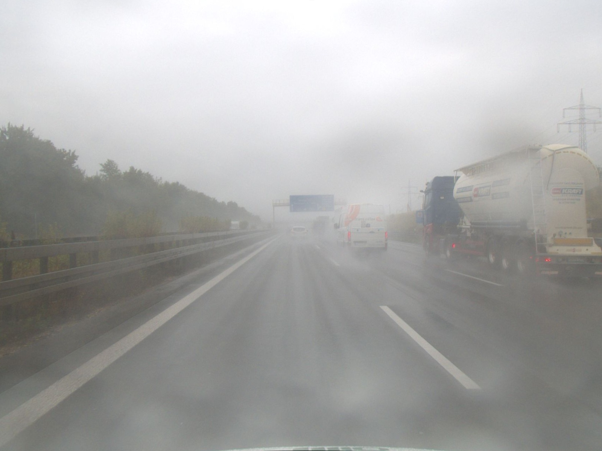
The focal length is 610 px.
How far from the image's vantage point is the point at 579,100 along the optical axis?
641 inches

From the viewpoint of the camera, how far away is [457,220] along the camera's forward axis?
27745mm

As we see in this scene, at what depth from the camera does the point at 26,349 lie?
7753 mm

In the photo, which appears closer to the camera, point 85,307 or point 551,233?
point 85,307

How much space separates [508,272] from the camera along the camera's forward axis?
1678 cm

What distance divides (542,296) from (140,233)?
10890mm

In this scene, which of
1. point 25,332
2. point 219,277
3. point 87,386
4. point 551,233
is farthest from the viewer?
point 219,277

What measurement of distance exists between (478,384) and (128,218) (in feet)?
35.8

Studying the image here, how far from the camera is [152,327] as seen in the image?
9.06 m

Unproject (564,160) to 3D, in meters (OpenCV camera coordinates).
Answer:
(6.66, -1.56, 15.25)

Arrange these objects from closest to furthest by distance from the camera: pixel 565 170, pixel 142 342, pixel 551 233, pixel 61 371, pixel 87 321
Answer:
1. pixel 61 371
2. pixel 142 342
3. pixel 87 321
4. pixel 565 170
5. pixel 551 233

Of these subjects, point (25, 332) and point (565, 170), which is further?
point (565, 170)

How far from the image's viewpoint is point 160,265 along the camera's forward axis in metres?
19.4

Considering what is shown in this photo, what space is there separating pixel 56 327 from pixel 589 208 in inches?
533

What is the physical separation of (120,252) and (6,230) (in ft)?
8.73

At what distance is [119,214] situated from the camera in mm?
14745

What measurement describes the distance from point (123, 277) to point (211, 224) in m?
14.5

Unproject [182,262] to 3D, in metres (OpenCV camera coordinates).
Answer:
(-3.88, 1.17, 19.99)

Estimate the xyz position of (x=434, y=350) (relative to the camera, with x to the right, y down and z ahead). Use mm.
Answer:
(1650, 1476, 7480)

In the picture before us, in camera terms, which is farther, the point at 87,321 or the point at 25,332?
the point at 87,321

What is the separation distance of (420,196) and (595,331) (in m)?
49.7

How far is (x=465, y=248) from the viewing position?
2415 centimetres

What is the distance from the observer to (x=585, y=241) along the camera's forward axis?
16.0m
